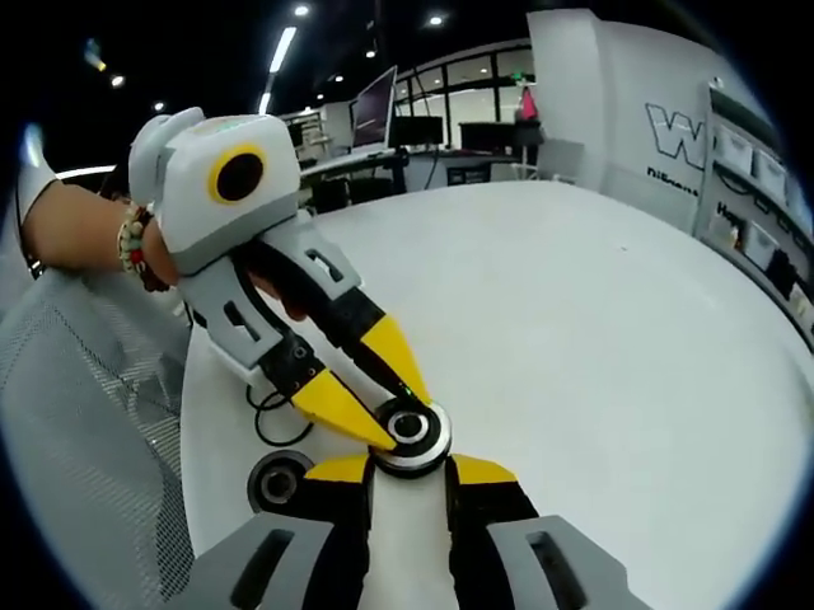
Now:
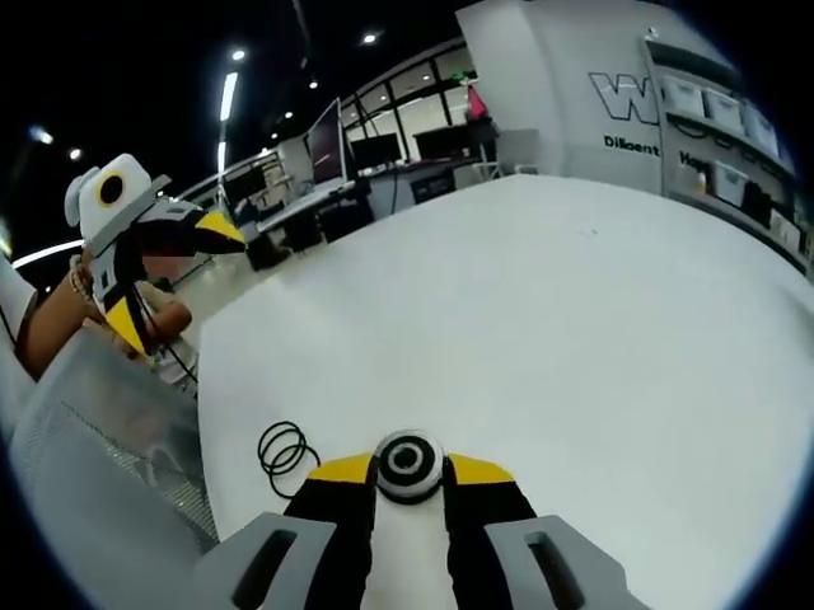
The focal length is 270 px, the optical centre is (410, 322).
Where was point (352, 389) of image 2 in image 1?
hidden
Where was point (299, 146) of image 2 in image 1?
[343, 111]
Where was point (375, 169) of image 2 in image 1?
[415, 148]
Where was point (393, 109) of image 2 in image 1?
[444, 95]
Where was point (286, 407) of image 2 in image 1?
hidden
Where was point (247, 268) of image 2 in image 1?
hidden
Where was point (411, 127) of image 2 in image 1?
[458, 115]
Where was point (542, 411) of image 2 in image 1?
[555, 406]
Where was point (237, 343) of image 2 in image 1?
hidden
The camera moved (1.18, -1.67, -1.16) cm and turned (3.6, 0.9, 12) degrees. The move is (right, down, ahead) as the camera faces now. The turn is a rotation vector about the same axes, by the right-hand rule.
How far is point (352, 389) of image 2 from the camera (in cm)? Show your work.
Match in image 1: hidden, so can't triangulate
Depth ≈ 21.3 cm
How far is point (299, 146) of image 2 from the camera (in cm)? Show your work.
Match in image 1: (343, 111)
Lens distortion: too large to triangulate
Depth ≈ 421.3 cm
